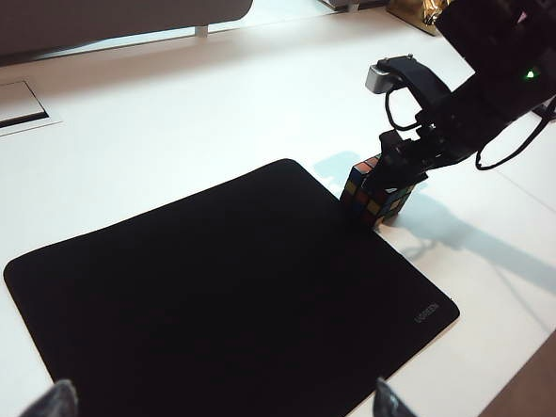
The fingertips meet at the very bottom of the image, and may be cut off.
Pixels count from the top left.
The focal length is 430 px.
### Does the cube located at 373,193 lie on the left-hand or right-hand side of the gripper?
Right

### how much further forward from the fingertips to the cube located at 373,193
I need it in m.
0.382 metres

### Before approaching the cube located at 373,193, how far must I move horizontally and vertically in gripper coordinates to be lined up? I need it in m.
Right: 0.131 metres; down: 0.123 metres

